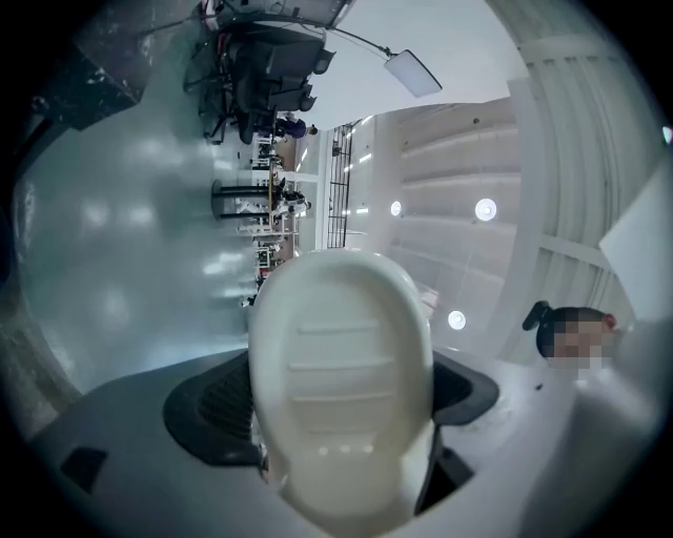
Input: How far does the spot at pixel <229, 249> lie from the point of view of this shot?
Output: 8.5 feet.
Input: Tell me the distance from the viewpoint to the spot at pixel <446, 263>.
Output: 16.0 feet.
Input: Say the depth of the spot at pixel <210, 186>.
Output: 4.9 feet.
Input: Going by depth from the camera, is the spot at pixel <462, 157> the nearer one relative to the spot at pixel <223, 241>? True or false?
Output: False.
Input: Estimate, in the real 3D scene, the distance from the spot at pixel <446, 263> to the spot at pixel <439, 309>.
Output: 5.4 feet.
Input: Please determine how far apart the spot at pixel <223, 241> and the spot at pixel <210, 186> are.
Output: 3.1 feet.
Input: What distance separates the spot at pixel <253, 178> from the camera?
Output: 15.3 feet.
